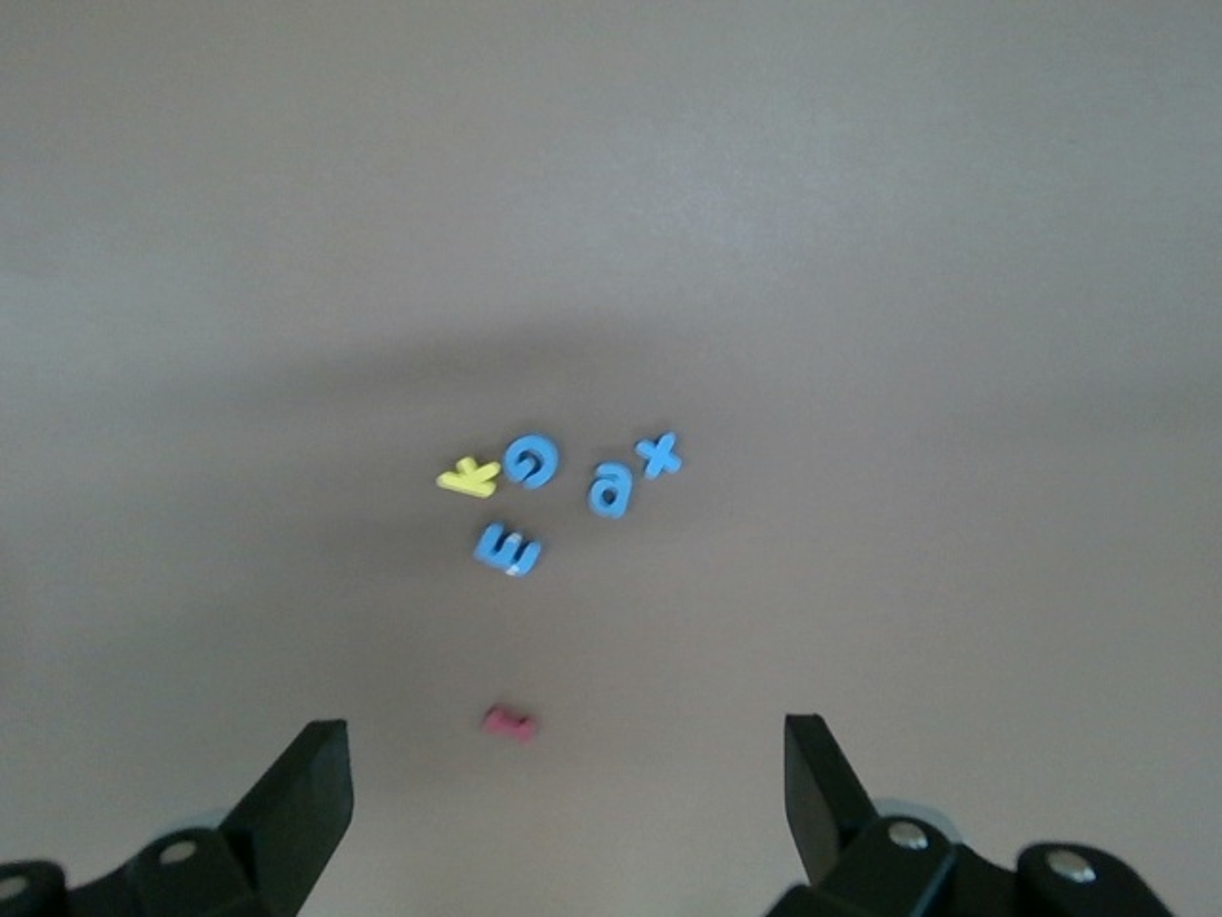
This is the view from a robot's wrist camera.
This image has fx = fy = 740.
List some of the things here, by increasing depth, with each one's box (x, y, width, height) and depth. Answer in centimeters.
- blue plastic letter: [502, 434, 57, 55], 46.1 cm
- blue plastic letter: [636, 432, 46, 48], 46.2 cm
- blue plastic letter: [588, 462, 44, 56], 47.1 cm
- blue plastic letter: [474, 523, 68, 54], 47.1 cm

